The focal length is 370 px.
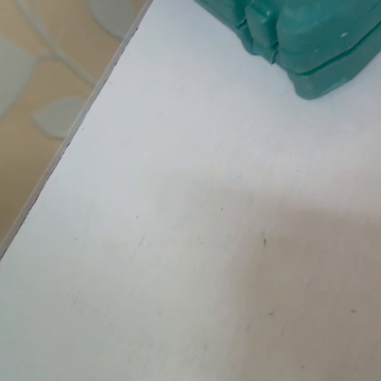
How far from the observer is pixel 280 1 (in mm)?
162

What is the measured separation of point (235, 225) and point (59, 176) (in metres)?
0.123

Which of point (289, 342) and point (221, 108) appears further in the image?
point (221, 108)

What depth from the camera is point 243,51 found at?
0.233m

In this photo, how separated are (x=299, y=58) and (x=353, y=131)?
47 mm

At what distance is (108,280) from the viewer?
21.0 cm

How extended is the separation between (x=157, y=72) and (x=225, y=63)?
1.93 inches

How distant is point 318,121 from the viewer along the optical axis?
0.192 m

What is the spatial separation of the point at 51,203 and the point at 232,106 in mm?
123

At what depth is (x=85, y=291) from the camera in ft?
0.701

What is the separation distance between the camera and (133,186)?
0.228 m

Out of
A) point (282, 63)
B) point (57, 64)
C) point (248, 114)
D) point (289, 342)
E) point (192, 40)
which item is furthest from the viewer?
point (57, 64)

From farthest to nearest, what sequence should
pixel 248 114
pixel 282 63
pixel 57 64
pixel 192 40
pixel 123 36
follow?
1. pixel 123 36
2. pixel 57 64
3. pixel 192 40
4. pixel 248 114
5. pixel 282 63

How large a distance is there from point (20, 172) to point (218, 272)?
0.194 metres

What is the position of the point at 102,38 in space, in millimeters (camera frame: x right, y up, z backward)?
(-68, 119, -331)

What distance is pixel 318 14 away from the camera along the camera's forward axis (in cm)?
15.4

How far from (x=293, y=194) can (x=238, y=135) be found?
50 mm

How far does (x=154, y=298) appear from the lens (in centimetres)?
19.4

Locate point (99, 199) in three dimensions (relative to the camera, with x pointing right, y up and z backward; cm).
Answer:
(-5.1, -0.5, -23.4)

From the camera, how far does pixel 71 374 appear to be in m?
0.198

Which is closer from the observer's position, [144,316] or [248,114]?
[144,316]

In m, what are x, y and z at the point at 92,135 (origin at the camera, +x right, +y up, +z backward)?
(-0.060, 0.033, -0.257)

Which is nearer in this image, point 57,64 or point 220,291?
point 220,291
